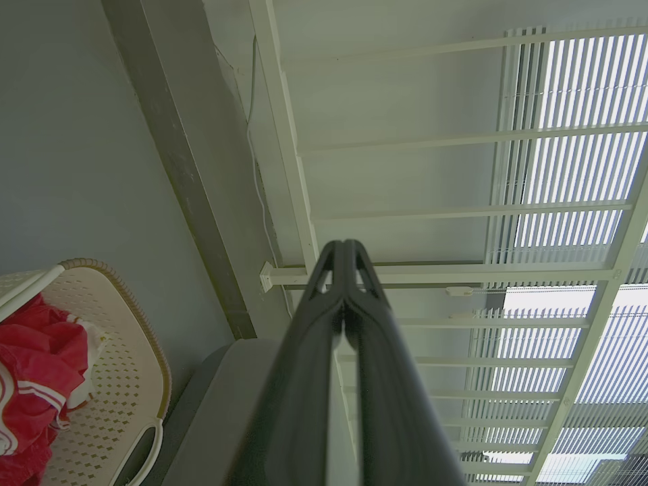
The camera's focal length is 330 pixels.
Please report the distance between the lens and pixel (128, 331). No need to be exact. 47 centimetres
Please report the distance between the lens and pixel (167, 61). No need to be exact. 61 centimetres
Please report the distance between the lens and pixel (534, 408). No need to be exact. 125 centimetres
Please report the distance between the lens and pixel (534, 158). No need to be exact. 82 centimetres
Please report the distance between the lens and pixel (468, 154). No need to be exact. 95 centimetres
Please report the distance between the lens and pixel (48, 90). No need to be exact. 47 centimetres
